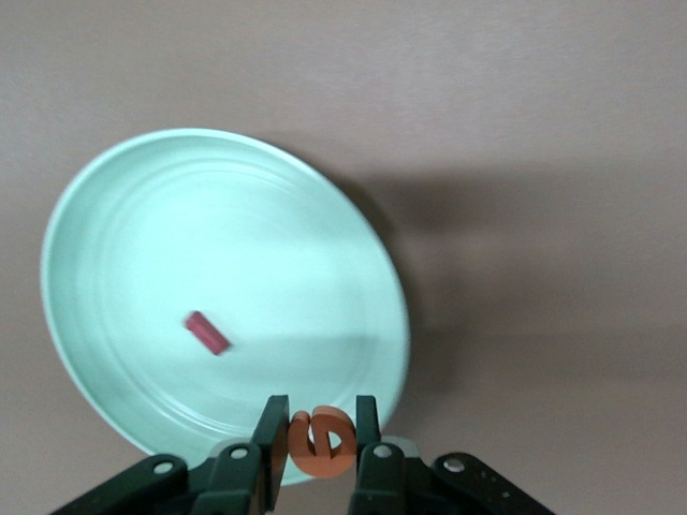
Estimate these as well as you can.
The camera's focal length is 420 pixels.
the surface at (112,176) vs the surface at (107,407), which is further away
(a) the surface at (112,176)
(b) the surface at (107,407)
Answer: b
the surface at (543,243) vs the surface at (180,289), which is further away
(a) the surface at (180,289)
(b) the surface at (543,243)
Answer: a
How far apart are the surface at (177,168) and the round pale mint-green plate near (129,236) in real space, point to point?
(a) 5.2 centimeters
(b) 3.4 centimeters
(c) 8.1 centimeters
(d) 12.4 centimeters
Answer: a
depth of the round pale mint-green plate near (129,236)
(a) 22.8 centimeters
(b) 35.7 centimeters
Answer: a
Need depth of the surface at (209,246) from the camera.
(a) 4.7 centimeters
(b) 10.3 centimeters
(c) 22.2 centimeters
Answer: c
